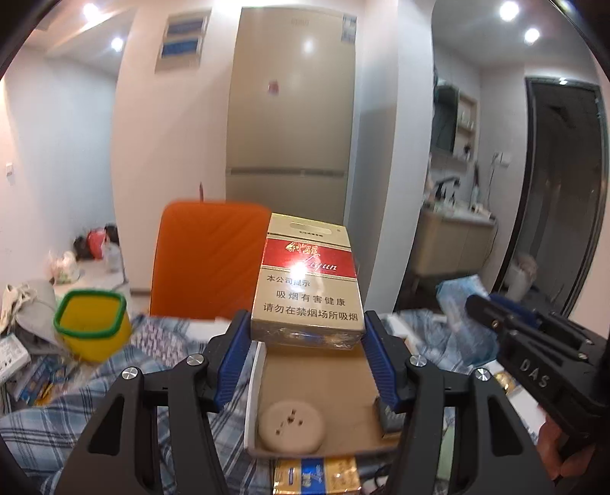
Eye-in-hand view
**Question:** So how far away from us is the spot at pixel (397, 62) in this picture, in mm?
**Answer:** 827 mm.

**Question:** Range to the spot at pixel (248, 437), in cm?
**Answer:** 18.7 cm.

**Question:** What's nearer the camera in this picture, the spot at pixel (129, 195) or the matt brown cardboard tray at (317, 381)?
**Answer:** The matt brown cardboard tray at (317, 381).

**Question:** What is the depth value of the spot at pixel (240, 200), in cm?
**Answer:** 92.5 cm.

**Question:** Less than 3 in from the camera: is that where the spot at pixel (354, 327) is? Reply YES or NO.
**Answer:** NO.

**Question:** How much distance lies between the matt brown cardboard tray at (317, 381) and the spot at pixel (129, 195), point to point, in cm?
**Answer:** 162.8 cm.

